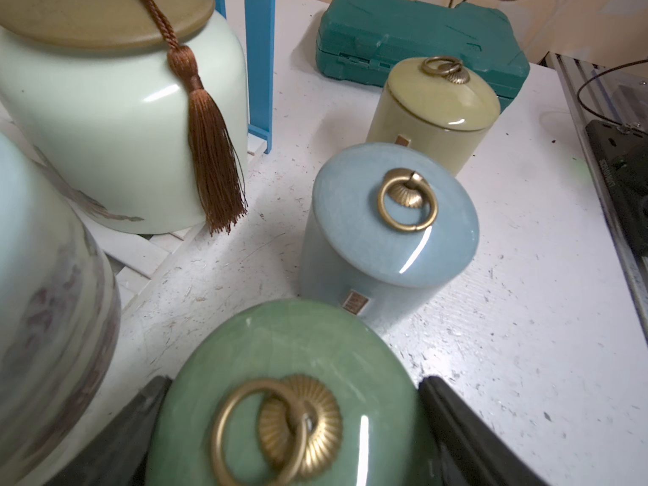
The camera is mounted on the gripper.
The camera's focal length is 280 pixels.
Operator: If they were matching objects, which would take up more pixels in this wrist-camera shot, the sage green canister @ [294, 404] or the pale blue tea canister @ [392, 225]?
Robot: the sage green canister
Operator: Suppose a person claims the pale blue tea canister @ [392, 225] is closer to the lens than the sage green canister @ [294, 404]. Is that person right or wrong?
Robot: wrong
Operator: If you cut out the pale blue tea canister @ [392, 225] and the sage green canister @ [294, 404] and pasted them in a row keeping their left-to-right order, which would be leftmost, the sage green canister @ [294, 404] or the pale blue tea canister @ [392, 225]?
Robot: the sage green canister
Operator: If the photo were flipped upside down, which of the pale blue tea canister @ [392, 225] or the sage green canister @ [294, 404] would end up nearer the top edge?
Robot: the sage green canister
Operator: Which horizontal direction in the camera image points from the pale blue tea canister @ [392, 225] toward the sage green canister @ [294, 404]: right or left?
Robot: left
